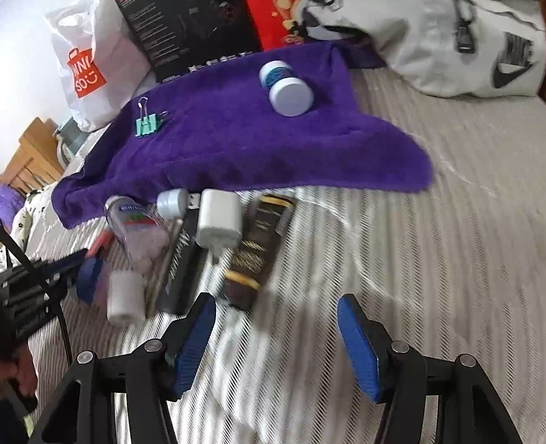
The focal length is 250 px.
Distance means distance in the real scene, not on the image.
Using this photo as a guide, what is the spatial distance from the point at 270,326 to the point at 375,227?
0.281 ft

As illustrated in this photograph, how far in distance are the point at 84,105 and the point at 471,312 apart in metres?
0.621

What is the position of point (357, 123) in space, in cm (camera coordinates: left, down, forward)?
(-5.1, -6.1, 13.6)

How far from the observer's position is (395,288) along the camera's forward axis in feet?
0.390

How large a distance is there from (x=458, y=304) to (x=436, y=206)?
0.217 ft

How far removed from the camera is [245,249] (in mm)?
147

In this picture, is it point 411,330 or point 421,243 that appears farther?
point 421,243

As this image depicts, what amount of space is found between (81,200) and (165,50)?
0.985 ft

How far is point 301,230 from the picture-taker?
0.509 ft

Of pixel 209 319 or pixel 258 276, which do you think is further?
pixel 258 276

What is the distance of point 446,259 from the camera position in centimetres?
11.7

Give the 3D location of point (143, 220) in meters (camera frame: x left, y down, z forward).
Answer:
(0.097, -0.002, 0.165)

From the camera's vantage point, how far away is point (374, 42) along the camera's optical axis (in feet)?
0.641

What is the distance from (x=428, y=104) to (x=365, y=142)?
0.141 meters

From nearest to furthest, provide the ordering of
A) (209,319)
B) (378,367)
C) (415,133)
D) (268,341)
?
(378,367) < (209,319) < (268,341) < (415,133)

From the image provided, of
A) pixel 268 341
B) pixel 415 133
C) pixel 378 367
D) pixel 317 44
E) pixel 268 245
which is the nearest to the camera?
pixel 378 367

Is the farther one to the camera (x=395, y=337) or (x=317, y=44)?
(x=317, y=44)

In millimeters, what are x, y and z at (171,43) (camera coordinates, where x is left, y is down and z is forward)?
(175, -310, 314)

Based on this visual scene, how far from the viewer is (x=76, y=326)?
161 millimetres

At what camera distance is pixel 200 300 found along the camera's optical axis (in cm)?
10.2

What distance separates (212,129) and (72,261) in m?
0.196

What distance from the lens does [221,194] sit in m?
0.154

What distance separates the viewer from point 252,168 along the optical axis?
0.523 feet
